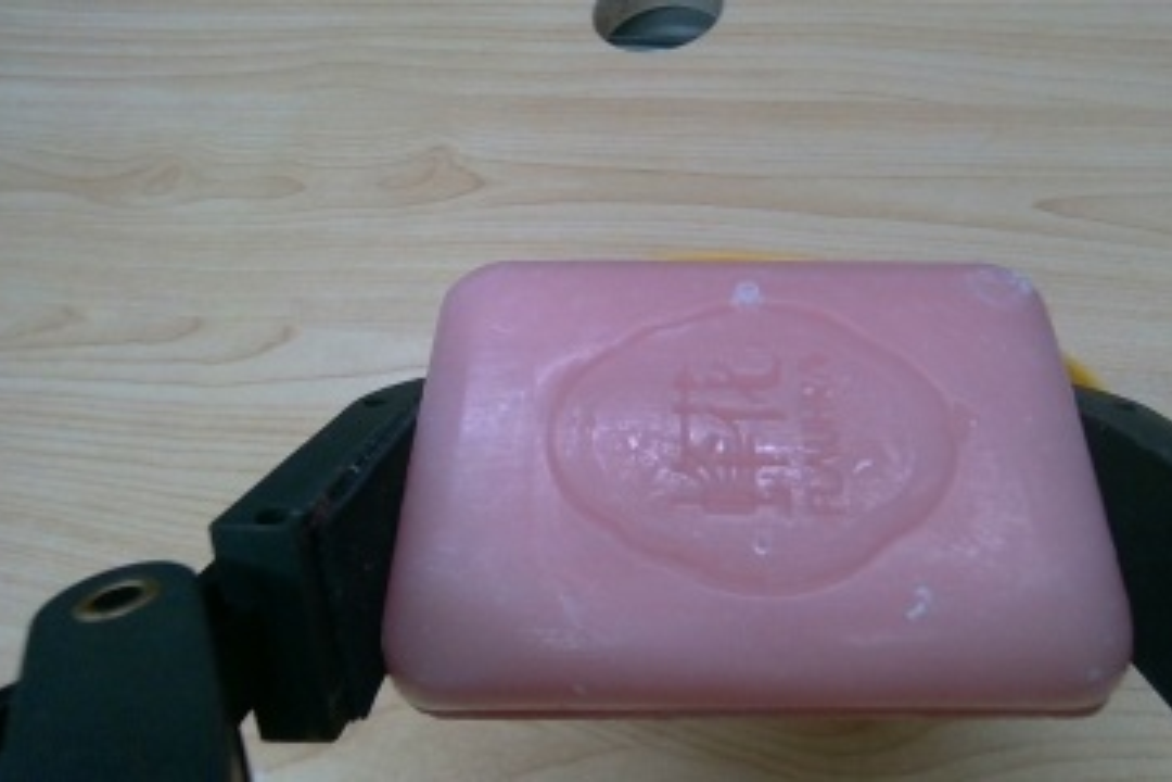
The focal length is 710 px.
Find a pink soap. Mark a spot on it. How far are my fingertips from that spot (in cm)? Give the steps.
Where the fingertips would meet: pixel (735, 432), depth ≈ 11.2 cm
Pink soap: pixel (756, 490), depth ≈ 7.0 cm
Forward = object depth - fingertip depth = 7.0 - 11.2 = -4.2 cm
Right of the fingertips ≈ -0.1 cm
Down from the fingertips ≈ 0.3 cm
Total distance = sqrt(forward^2 + right^2 + down^2) = sqrt((-4.2)^2 + (-0.1)^2 + 0.3^2) = 4.2 cm
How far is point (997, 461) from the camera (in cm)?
7.2
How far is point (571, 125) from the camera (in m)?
0.242
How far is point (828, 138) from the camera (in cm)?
22.5
